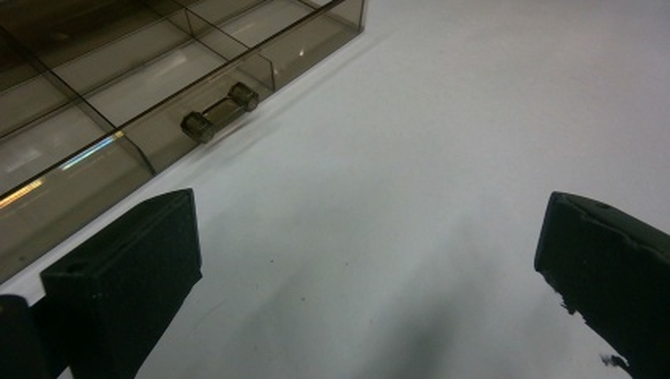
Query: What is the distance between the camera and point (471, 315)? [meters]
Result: Approximately 0.119 meters.
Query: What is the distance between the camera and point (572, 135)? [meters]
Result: Approximately 0.172 meters.
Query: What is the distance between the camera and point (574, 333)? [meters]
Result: Approximately 0.118 meters.
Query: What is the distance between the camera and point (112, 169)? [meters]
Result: Approximately 0.127 meters.
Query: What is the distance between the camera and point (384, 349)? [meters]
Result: Approximately 0.112 meters.
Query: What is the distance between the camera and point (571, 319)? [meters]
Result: Approximately 0.120 meters.
